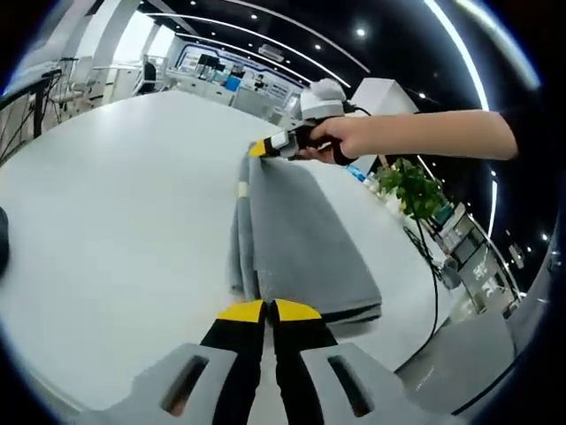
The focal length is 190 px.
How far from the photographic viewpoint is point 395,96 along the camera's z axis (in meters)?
2.540

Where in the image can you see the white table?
[114,221]

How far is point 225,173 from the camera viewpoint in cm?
29.7

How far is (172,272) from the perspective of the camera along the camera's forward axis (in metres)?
0.131

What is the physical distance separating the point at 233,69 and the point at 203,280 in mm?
6307

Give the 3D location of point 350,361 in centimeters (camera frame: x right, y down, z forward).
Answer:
(2.6, 5.1, 4.7)

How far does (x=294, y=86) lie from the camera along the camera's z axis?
5088 mm

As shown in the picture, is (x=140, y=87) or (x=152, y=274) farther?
(x=140, y=87)

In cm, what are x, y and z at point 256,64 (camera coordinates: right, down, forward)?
(-66.7, -495.6, 462.9)

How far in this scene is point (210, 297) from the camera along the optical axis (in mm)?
132

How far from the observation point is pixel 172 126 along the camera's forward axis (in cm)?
35.1

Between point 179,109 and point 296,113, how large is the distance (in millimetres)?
3257

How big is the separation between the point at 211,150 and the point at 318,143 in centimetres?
20.4

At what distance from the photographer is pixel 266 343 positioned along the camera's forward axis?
12.3 centimetres

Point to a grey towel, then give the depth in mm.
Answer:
(296,234), 235 mm

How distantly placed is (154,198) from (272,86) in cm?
648.7

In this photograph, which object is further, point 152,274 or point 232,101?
point 232,101

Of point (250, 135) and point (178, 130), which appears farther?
point (250, 135)

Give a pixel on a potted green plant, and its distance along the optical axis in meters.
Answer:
(414,189), 0.679 meters

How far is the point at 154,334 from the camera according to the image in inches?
3.40
